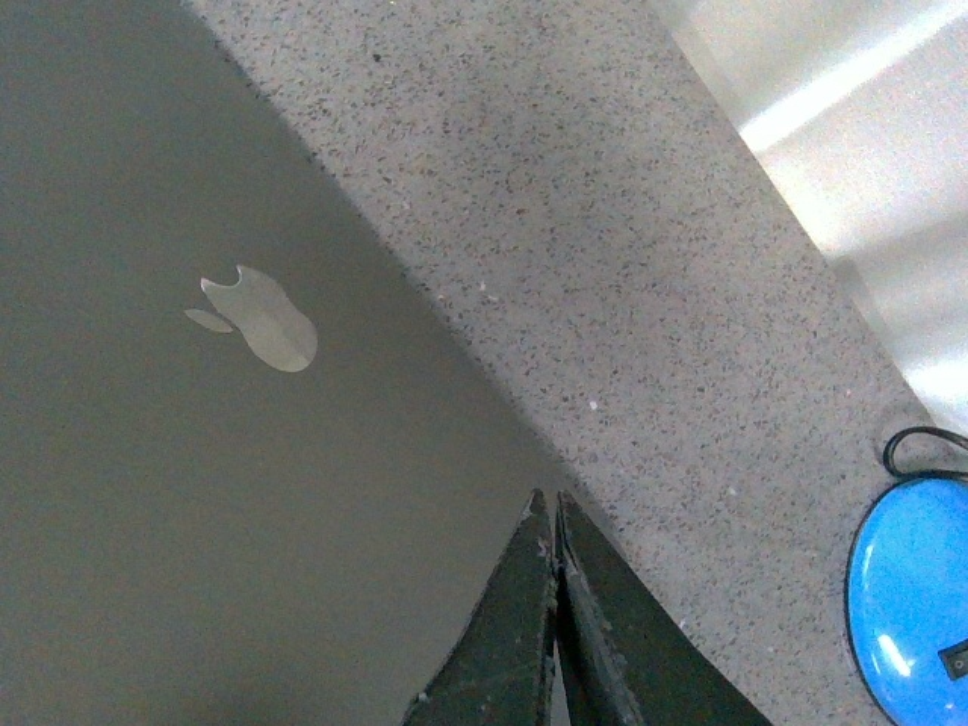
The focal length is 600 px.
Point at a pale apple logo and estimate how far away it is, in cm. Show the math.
Pixel: (259, 318)
Edges: (201, 280), (316, 349)
Size in pixels = sqrt((316 - 201)^2 + (349 - 280)^2) = 134 px
Real size ≈ 4.8 cm
Distance from the camera = focal length * real size / size in pixels = 600 * 4.8 / 134 = 21.5 cm
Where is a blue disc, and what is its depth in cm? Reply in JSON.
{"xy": [915, 592], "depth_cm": 29.5}
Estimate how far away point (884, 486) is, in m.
0.33
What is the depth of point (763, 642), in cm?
28.5
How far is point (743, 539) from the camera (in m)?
0.29
